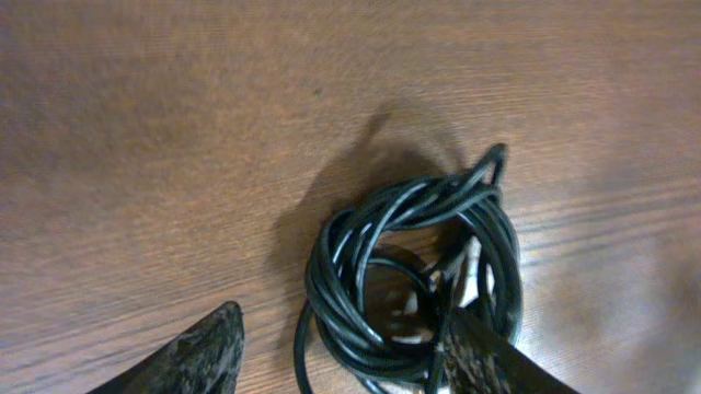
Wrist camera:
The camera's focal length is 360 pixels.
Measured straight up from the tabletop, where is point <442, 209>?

Its height is 29 millimeters.

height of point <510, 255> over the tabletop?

It's 27 millimeters up.

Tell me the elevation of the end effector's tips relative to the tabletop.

The tips are 87 millimeters up.

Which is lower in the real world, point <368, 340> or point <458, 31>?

Point <458, 31> is lower.

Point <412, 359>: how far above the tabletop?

It's 29 millimeters up.

